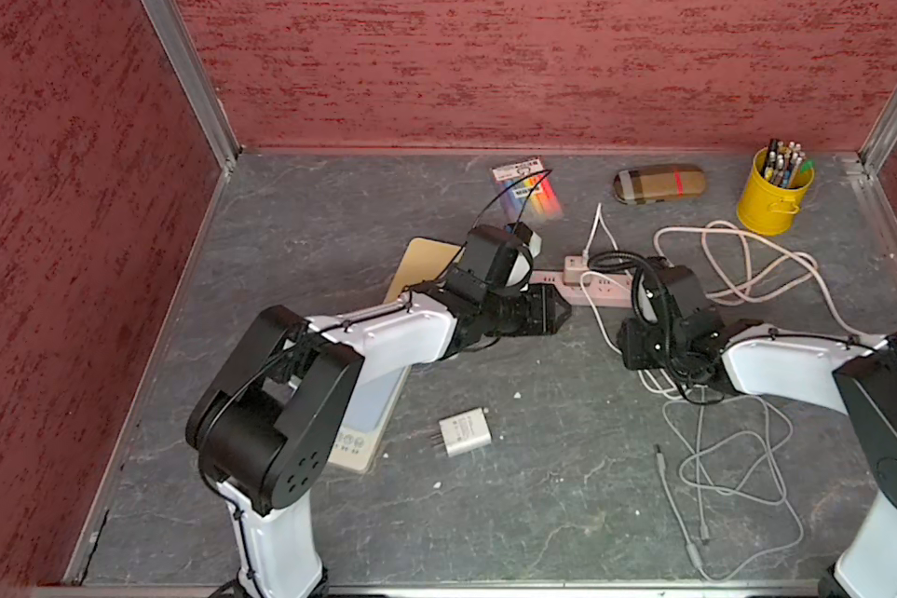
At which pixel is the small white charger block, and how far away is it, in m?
(466, 430), 0.882 m
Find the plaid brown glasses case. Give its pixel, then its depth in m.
(631, 185), 1.143 m
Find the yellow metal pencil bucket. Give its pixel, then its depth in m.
(766, 207), 1.070 m
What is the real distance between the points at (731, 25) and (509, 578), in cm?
84.4
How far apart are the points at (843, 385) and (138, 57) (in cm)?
100.2
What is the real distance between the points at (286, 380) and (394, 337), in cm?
9.6
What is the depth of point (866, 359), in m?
0.524
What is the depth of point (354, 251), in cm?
109.5
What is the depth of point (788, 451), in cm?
88.8
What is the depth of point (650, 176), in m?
1.155
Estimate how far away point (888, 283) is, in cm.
106.8
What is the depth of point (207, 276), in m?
1.061
